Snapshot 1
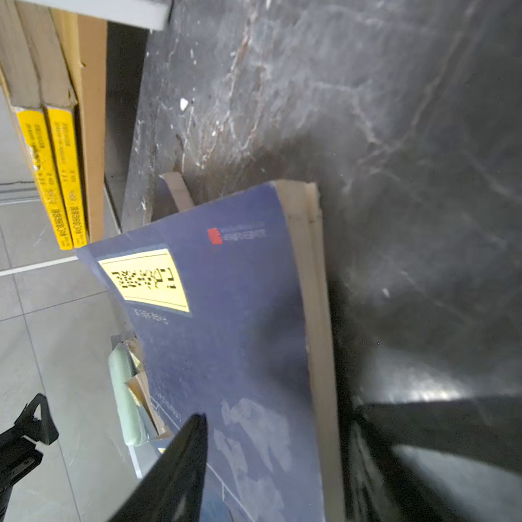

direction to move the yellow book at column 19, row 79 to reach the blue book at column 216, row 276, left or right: right
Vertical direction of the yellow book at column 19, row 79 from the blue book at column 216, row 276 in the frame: up
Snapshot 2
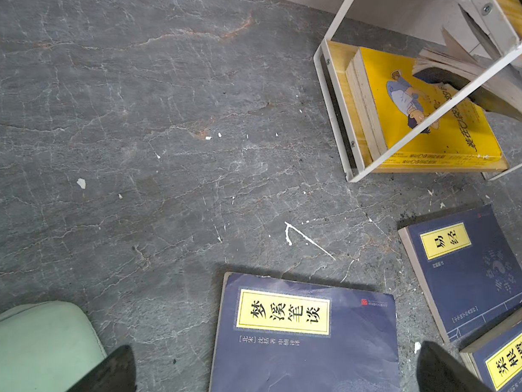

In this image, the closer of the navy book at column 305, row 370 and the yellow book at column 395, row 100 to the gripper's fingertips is the navy book.
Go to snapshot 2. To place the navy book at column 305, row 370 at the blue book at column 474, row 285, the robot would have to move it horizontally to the right in the image.
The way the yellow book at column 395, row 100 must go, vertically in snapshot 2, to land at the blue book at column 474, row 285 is down.
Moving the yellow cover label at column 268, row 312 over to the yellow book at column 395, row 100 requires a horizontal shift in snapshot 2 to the right.
